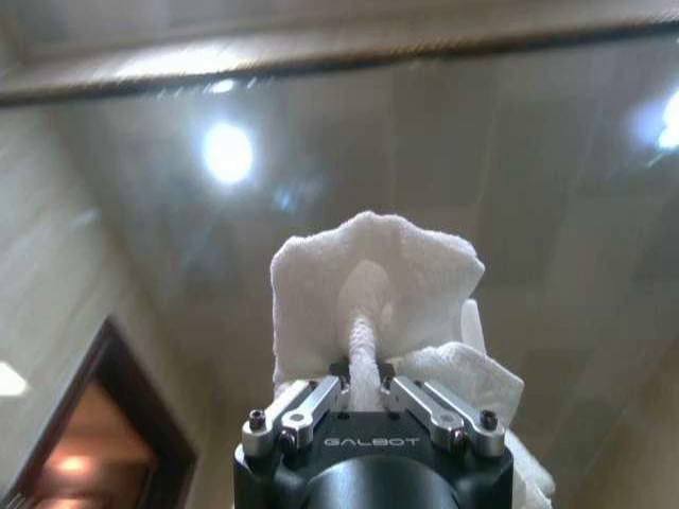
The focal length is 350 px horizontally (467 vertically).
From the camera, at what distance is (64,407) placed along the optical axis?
0.977 meters

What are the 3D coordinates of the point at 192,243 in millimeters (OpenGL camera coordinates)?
(-532, 39, -1208)

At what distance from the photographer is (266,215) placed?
1.135m

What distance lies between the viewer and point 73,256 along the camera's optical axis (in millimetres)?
1035

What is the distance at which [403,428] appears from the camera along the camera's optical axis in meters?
0.127

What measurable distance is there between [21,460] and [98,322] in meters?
0.326

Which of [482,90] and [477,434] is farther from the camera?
[482,90]

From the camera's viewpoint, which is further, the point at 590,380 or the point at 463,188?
the point at 590,380

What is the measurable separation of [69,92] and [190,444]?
1176 mm

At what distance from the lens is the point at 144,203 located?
3.735ft

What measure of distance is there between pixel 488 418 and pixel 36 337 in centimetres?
120.4

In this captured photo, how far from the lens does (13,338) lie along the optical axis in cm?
87.2

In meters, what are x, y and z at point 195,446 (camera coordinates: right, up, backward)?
(-0.672, -0.644, -1.549)

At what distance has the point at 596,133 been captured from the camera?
37.17 inches

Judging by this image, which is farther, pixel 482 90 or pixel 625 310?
pixel 625 310

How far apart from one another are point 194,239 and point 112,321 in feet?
1.115

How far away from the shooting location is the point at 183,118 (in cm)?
99.0
